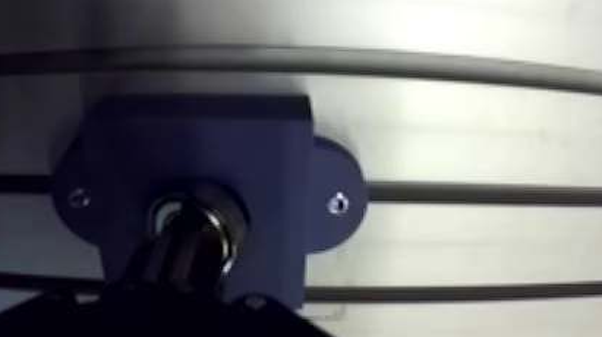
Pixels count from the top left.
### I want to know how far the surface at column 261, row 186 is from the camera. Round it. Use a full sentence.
Seen from the camera, the surface at column 261, row 186 lies at a depth of 7 inches.

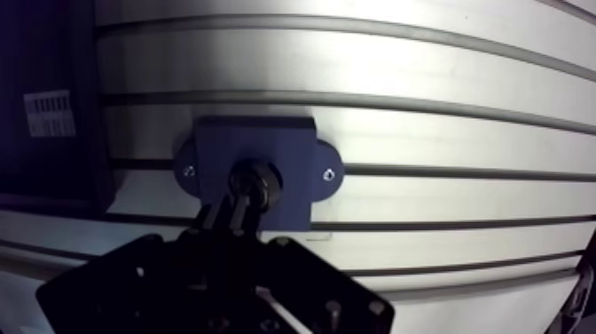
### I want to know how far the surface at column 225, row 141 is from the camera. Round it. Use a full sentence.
Seen from the camera, the surface at column 225, row 141 lies at a depth of 8 inches.

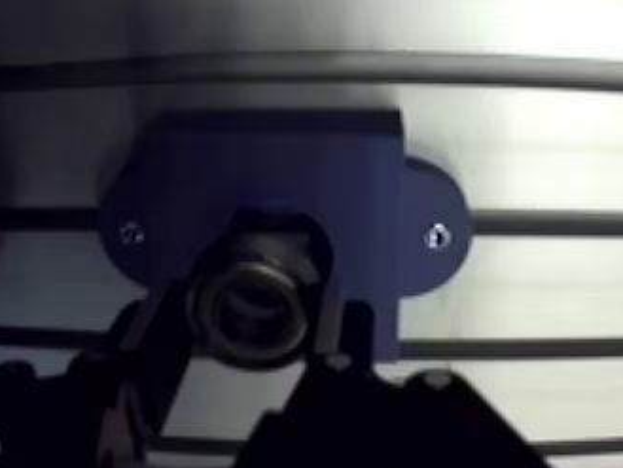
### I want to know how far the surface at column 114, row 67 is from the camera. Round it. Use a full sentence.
Seen from the camera, the surface at column 114, row 67 lies at a depth of 9 inches.

